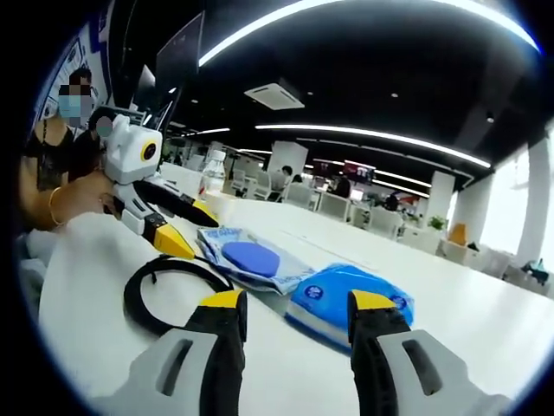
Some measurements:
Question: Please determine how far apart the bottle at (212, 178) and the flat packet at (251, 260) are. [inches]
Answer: 8.9 in.

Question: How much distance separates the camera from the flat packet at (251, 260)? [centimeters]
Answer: 27.6 cm.

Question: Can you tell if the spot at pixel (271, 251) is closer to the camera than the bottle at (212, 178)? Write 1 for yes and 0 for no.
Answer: 1

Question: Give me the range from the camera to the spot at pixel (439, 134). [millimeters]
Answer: 2594 mm.

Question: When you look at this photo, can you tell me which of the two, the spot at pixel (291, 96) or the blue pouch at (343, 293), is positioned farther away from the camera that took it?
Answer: The spot at pixel (291, 96).

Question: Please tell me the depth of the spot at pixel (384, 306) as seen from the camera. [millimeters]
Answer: 78 mm.

